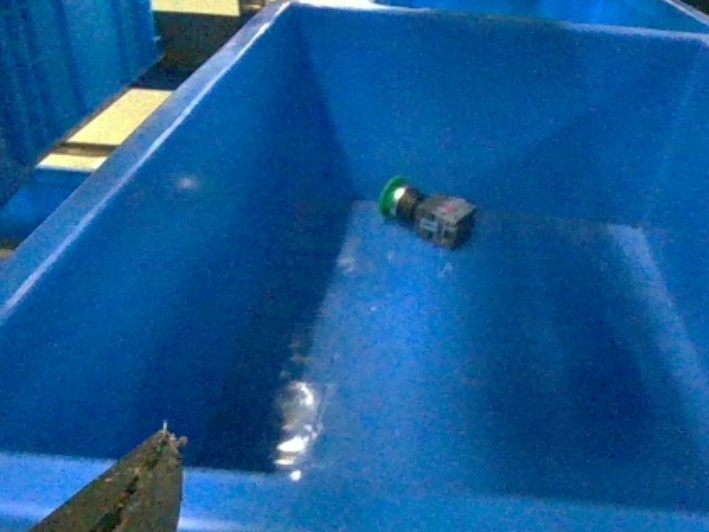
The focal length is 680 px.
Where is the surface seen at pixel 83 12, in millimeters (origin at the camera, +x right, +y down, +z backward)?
(-293, -275, -771)

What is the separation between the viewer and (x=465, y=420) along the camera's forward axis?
410mm

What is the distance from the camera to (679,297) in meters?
0.49

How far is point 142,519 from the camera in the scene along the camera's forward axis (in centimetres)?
8.5

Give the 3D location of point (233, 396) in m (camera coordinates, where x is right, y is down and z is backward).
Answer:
(-0.075, 0.081, -0.421)

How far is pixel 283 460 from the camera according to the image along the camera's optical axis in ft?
1.25

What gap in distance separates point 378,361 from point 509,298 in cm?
12.5

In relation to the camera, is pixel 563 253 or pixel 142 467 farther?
pixel 563 253

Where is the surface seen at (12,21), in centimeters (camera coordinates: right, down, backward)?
(-29.8, -21.4, -62.3)

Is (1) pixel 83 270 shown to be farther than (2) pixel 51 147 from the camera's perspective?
No

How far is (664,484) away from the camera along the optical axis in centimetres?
36.9

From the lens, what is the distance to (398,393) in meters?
0.43

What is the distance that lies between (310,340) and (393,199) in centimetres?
17.0

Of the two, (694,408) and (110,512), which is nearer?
(110,512)

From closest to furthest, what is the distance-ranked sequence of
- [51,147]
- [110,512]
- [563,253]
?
[110,512]
[563,253]
[51,147]

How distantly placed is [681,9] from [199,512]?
72.5cm

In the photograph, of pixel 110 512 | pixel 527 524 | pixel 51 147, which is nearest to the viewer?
pixel 110 512

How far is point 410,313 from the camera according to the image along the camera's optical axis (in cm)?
49.5

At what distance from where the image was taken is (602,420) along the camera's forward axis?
16.13 inches

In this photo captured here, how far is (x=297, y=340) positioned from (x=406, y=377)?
8.1cm

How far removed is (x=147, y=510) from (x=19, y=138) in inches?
24.91

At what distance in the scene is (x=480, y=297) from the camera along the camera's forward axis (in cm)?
51.3

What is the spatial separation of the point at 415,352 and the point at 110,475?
1.248ft
